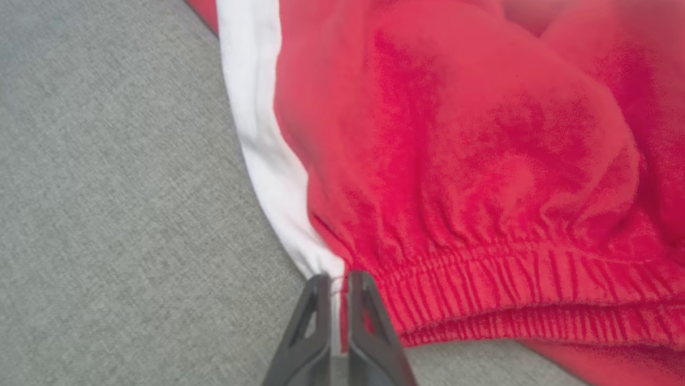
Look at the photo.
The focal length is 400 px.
- How far does the point at <181, 314> lie from the point of view of this shot (centimetres)? Answer in a sentence.
- I'd estimate 12 cm.
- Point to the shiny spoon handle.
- I don't see the shiny spoon handle anywhere in the frame.
- Depth estimate for the point at <65, 48>, please. [centimetres] Answer in a sentence.
- That's 18 cm.
- Give the pixel coordinates of the elastic waistband.
- <546, 283>
